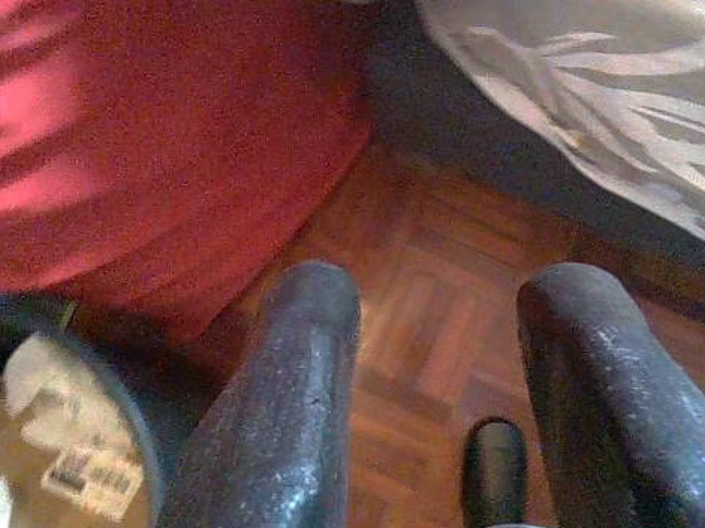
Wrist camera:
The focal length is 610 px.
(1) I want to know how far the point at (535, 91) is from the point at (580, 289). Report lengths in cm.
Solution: 39.1cm
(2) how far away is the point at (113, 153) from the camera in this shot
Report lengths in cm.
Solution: 36.9cm
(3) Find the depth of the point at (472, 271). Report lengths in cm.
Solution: 70.3cm
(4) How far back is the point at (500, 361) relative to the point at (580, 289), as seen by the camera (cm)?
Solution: 59.9cm
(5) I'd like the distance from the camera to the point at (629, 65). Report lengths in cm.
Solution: 35.9cm
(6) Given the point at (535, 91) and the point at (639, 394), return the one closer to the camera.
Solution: the point at (639, 394)
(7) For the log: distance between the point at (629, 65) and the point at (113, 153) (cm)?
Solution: 32.0cm
